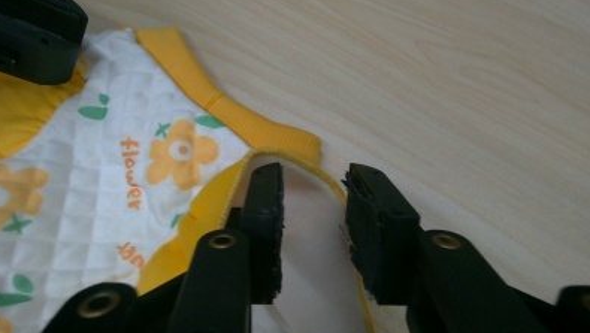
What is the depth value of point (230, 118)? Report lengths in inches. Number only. 5.4
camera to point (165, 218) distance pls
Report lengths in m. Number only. 0.129
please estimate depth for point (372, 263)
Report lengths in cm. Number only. 7.8
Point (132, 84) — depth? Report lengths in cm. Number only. 14.9
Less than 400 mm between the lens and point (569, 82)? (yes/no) yes
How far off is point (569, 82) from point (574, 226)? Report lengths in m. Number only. 0.070
